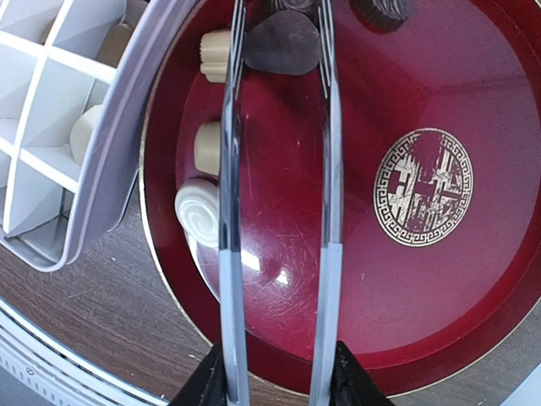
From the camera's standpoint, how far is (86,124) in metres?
0.118

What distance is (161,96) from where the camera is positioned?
114 millimetres

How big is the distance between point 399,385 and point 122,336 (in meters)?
0.213

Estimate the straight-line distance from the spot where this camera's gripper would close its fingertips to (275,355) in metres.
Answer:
0.094

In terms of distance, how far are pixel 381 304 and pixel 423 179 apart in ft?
0.275

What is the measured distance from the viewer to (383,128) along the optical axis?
141mm

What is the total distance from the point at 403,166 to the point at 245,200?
3.46 inches

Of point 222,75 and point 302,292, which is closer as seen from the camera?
point 222,75

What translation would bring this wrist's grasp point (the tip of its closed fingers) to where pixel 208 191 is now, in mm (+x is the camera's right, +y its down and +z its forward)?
(-34, -59, 44)

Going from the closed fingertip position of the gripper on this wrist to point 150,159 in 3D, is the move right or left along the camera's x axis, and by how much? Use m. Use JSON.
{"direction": "left", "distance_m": 0.058}

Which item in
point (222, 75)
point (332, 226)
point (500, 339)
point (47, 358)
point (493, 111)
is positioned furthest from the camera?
point (47, 358)

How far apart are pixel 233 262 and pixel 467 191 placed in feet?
0.502

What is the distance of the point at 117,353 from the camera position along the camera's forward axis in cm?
18.0

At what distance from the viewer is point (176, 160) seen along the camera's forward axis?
138mm

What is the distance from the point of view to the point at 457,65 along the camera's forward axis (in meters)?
0.131

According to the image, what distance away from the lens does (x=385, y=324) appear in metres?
0.176

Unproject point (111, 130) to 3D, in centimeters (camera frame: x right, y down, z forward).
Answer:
(-6.1, -2.6, 9.3)

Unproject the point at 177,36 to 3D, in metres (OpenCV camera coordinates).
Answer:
(-0.040, -0.068, 0.101)

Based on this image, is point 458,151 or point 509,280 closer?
point 458,151

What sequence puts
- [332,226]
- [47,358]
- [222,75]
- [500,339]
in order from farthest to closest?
1. [47,358]
2. [500,339]
3. [222,75]
4. [332,226]

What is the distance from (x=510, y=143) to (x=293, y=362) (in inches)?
8.30

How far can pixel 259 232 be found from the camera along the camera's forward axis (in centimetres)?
15.3

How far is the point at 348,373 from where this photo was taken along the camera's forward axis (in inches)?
2.71

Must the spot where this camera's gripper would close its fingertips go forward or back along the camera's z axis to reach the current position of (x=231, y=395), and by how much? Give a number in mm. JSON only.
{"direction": "back", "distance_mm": 20}

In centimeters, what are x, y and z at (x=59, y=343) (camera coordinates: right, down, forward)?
(-18.7, 12.4, 17.9)

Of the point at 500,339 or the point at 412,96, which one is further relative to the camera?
the point at 500,339

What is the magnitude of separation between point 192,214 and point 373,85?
0.371 ft
